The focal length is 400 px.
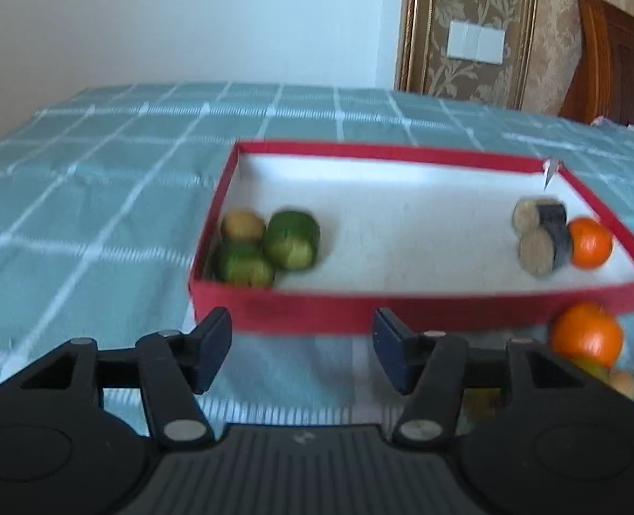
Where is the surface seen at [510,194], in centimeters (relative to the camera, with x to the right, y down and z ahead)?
(18.5, -5.7, 34.8)

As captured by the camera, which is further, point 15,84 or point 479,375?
point 15,84

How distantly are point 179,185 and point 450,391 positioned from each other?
30.1cm

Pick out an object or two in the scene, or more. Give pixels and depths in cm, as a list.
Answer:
- shallow red cardboard tray [422,311]: 19.3 cm

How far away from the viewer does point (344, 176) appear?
0.341m

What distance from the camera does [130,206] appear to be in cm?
29.4

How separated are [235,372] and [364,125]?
38.5 cm

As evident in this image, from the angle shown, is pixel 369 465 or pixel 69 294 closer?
pixel 369 465

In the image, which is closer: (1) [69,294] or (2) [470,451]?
(2) [470,451]

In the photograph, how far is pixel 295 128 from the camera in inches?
18.02

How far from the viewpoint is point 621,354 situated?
0.639ft

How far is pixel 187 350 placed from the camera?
10.2 cm

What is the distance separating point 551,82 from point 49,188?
1259 millimetres

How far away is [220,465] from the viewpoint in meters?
0.055

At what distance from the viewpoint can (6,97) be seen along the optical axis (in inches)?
26.25

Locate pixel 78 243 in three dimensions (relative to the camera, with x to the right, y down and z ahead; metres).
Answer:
(-0.168, -0.006, 0.249)

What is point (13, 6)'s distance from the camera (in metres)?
0.553

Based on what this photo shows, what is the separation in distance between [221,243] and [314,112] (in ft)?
1.137
